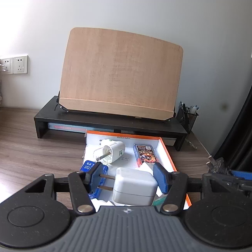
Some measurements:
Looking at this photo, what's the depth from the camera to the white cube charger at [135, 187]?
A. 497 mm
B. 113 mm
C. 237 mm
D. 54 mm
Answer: B.
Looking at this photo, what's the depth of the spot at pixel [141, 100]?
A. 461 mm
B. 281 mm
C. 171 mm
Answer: A.
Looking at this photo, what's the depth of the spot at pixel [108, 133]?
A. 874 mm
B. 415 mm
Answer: B.
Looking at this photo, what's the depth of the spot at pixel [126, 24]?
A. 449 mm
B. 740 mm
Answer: A.
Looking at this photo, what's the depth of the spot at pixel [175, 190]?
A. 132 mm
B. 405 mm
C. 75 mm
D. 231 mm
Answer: C.
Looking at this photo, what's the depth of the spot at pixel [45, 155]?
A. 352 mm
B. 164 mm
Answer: A.
